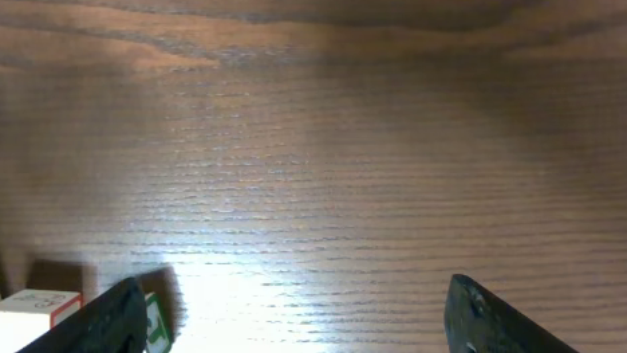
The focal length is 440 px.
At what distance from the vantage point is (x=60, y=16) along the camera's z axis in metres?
0.206

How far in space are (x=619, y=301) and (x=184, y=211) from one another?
219 millimetres

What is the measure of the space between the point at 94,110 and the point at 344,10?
13.4 centimetres

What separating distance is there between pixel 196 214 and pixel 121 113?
6.3cm

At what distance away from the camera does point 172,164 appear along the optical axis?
8.40 inches

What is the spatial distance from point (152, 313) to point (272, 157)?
95 mm

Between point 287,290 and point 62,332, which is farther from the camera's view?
point 287,290

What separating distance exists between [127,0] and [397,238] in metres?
0.178

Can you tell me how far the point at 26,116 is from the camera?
21.0cm

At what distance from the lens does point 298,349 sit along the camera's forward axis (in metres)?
0.222

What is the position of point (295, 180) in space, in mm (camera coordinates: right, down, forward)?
(-9, 2, 216)

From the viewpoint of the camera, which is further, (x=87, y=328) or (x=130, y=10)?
(x=130, y=10)

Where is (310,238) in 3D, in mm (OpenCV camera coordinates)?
(-2, 30, 218)

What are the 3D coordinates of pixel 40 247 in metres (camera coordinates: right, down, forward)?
(-0.140, 0.036, 0.215)

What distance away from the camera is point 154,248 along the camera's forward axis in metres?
0.217

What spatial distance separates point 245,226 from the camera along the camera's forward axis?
21.7 cm

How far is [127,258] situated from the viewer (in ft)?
0.711

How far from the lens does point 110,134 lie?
211 mm

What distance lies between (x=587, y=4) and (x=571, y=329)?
15.9cm

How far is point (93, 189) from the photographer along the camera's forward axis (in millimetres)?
213

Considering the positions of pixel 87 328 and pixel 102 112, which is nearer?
pixel 87 328
